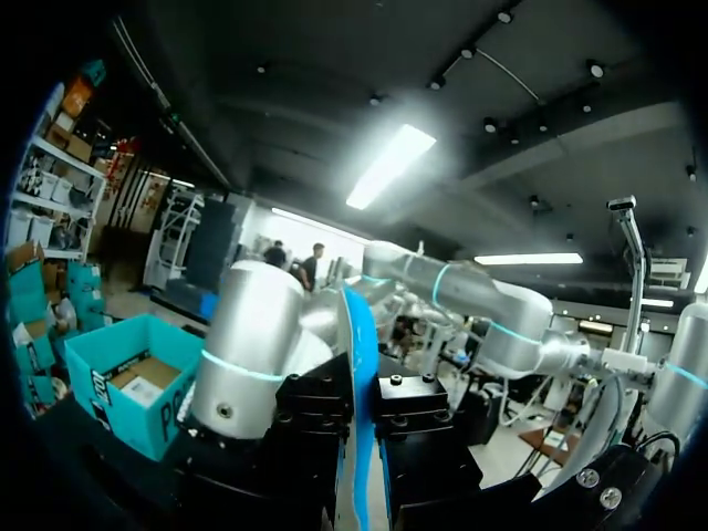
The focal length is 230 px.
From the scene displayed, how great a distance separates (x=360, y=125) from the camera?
2.32 m

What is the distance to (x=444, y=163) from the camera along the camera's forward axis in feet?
8.23

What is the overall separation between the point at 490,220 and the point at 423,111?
7.266 ft

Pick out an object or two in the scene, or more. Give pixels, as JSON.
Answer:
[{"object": "insole", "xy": [356, 331]}]

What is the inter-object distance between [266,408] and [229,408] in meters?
0.04

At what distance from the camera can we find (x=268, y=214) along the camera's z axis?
4.72m

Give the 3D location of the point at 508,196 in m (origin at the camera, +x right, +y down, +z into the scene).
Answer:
(2.036, -1.039, 2.638)

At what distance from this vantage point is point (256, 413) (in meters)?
0.18

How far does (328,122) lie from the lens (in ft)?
7.74

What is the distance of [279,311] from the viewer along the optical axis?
0.21 metres

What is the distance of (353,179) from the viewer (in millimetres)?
3482

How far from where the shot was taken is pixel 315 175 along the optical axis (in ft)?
12.07

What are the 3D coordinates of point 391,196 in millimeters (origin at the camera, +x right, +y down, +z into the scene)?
(500, -1231, 3666)

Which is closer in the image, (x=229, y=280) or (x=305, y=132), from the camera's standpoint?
(x=229, y=280)

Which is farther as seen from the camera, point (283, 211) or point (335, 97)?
point (283, 211)

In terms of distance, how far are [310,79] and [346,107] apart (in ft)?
1.75

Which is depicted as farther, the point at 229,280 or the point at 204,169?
the point at 204,169

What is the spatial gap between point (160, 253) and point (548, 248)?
677.1 centimetres
